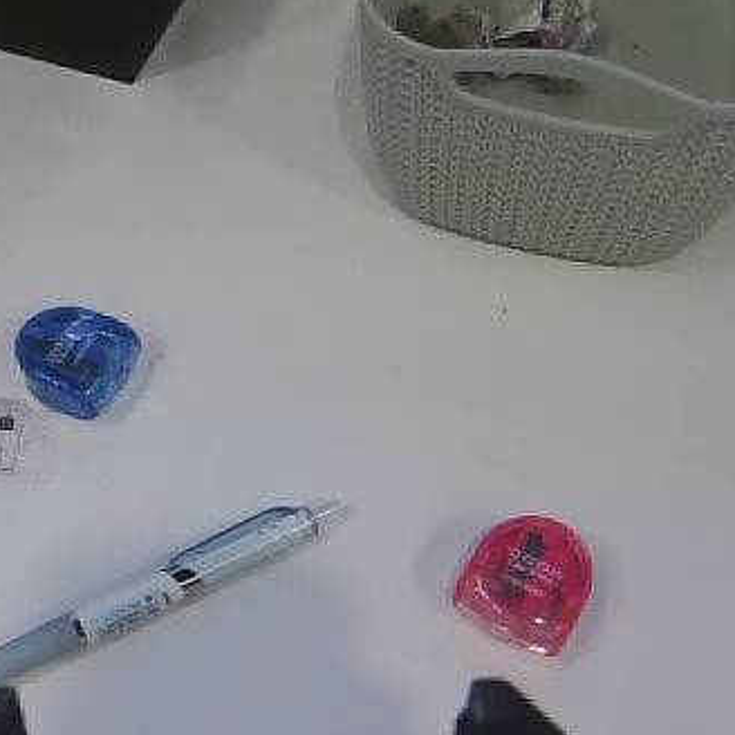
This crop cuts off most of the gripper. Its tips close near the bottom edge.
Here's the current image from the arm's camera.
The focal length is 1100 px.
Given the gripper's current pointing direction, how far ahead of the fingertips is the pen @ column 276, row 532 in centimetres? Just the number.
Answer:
21.9
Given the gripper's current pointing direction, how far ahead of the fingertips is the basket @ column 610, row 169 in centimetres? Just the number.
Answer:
26.4
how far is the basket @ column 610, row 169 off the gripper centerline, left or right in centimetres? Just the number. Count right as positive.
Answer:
+12.7
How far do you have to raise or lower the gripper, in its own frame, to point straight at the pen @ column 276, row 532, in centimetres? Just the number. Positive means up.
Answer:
-8.9
